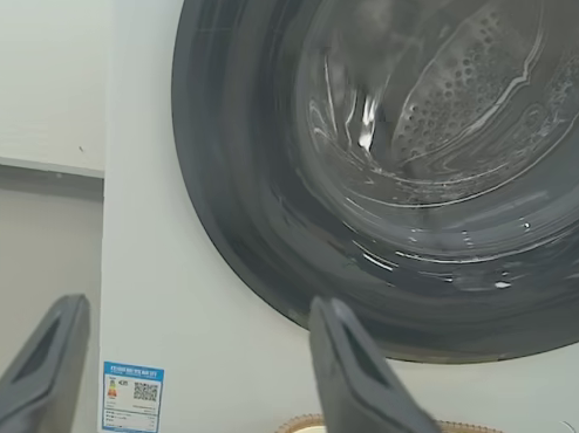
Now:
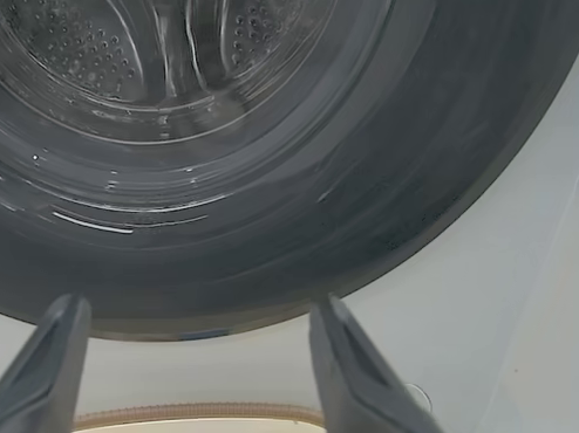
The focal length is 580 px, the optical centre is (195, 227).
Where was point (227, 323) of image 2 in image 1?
[472, 354]
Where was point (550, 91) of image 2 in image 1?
out of view
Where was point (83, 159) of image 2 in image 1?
[375, 211]
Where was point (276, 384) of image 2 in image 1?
[464, 411]
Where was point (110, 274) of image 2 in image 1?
[397, 303]
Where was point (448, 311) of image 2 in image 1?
out of view
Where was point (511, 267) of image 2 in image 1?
out of view
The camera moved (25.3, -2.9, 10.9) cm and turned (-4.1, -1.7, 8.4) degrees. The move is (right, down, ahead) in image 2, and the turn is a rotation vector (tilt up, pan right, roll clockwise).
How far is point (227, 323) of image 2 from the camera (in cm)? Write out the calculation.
Same point in image 1: (472, 354)
Lens distortion: small
Corrected for the turn = (472, 354) rotated by (4.1, 1.7, -8.4) degrees = (503, 270)
Parallax in x = 503 - 227 = 276 px
Pixels from centre = 503 - 195 = 308 px
Depth = (focal length * move right - pixels from centre * move ahead) / parallax = (580 * 25.3 - 308 * 10.9) / 276 = (14674 - 3357.2) / 276 = 11316.8 / 276 = 41.0 cm
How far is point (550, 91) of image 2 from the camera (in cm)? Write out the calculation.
Same point in image 1: out of view, so can't triangulate
Depth by eye ~ 30.3 cm
